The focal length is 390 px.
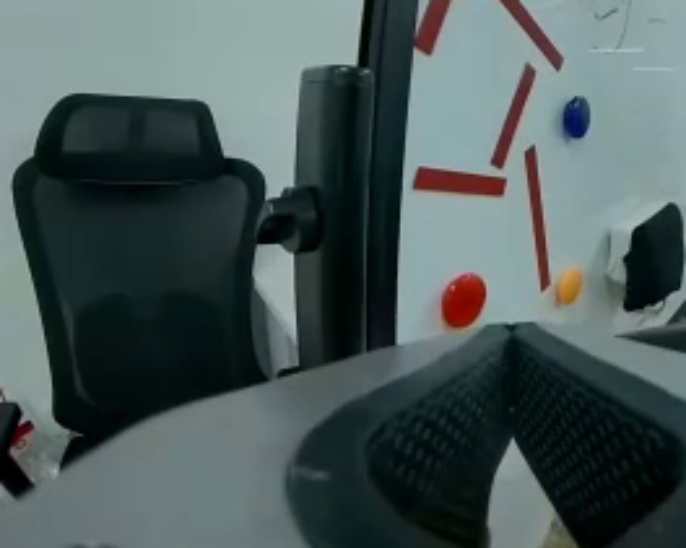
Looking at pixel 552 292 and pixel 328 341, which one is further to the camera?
pixel 552 292

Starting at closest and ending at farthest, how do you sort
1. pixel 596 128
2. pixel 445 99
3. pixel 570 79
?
pixel 445 99 < pixel 570 79 < pixel 596 128

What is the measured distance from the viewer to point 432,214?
181mm

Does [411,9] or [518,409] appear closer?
[518,409]

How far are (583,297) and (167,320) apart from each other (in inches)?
31.59

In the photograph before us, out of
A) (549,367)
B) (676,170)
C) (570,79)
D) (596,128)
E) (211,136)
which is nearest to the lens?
(549,367)

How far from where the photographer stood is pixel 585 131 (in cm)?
21.1

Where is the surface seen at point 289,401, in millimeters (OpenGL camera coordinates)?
(-11, -26, -87)

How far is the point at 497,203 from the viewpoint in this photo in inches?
7.92

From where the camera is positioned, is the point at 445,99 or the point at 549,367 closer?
the point at 549,367

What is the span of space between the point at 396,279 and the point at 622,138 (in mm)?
241

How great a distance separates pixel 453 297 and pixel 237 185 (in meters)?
0.722

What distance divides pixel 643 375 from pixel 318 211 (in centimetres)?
11.4

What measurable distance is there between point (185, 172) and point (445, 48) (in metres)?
0.732

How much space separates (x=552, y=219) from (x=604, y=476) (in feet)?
0.643

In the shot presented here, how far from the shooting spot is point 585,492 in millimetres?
80

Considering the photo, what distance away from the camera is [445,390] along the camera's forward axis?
85 mm

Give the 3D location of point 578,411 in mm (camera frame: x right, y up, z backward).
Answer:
(47, -33, -78)

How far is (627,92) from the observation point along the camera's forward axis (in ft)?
0.795

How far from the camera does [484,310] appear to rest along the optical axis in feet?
0.730

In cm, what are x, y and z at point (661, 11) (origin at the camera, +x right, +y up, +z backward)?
(30.6, 25.0, -23.9)

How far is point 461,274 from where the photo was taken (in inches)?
8.01

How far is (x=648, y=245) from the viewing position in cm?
26.4
